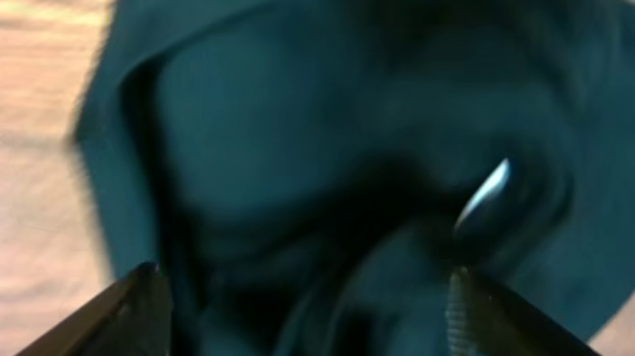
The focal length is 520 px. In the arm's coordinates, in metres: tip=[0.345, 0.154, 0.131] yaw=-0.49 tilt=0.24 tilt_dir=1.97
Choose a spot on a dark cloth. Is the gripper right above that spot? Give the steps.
Dark cloth: pixel (369, 41)
Going straight down, the gripper lands at: (367, 100)
Offset right in the picture ≈ 0.000 m
Offset up in the picture ≈ 0.025 m
Picture right, in the arm's axes = (cos(yaw), sin(yaw)) = (cos(-0.49), sin(-0.49)) = (0.882, -0.471)
Picture up, in the arm's axes = (-sin(yaw), cos(yaw)) = (0.471, 0.882)
Move = offset right * picture right + offset up * picture up = 0.000 * (0.882, -0.471) + 0.025 * (0.471, 0.882) = (0.012, 0.022) m
New position = tip + move = (0.345, 0.154) + (0.012, 0.022) = (0.357, 0.176) m
Length of the move = sqrt(0.012^2 + 0.022^2) = 0.025 m
Lined up (within 0.02 m)? 0.025 >= 0.02, so no
